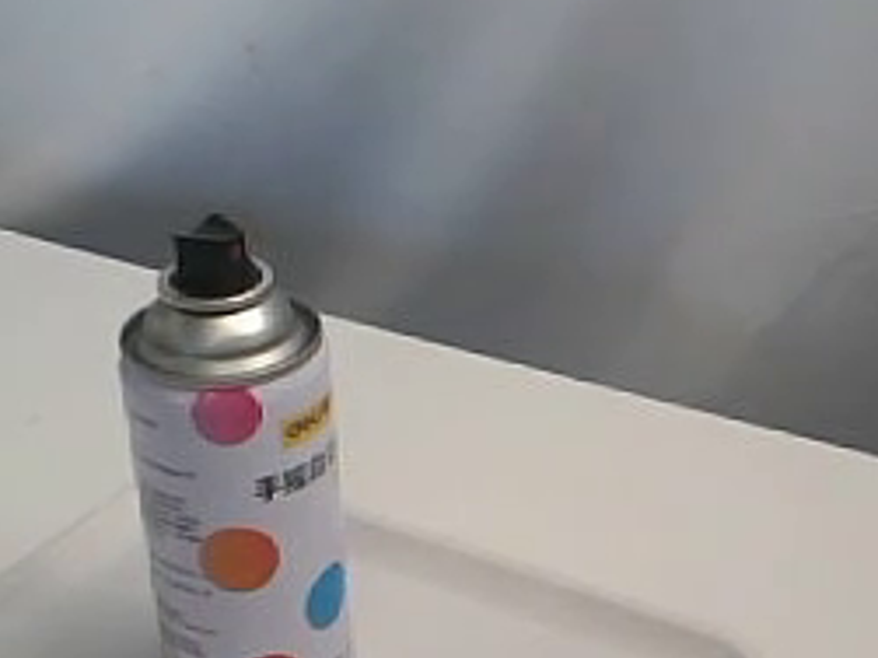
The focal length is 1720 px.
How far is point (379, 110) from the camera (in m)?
0.918
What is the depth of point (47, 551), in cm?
62.3
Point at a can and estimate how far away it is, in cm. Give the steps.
Location: (225, 369)
Edges: (141, 491), (338, 463)
Apparent size = √((338 - 141)² + (491 - 463)²) = 199 px
Real size ≈ 5.6 cm
Distance from the camera = focal length · real size / apparent size = 1720 · 5.6 / 199 = 48.4 cm
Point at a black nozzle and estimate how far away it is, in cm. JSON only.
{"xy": [218, 267], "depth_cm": 46.5}
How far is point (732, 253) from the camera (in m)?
0.881
